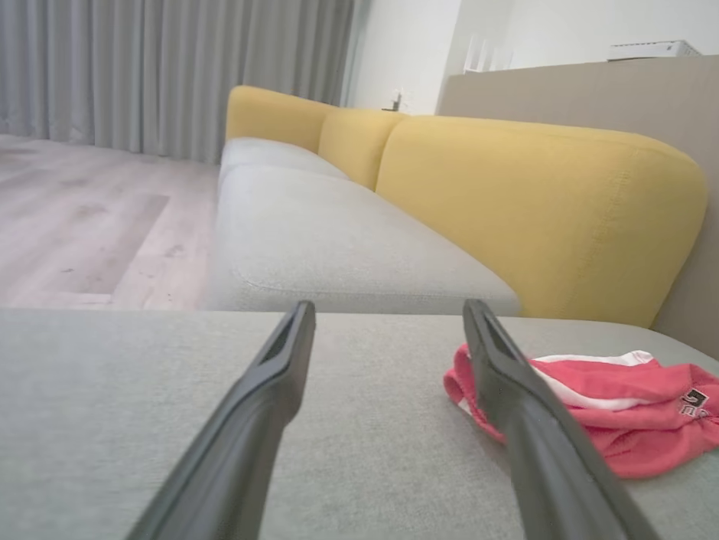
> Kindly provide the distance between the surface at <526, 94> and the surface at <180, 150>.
About 2.95 metres
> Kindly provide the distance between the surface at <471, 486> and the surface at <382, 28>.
About 2.98 metres
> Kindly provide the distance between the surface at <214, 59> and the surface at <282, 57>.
About 0.55 metres
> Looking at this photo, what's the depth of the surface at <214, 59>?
About 3.14 metres
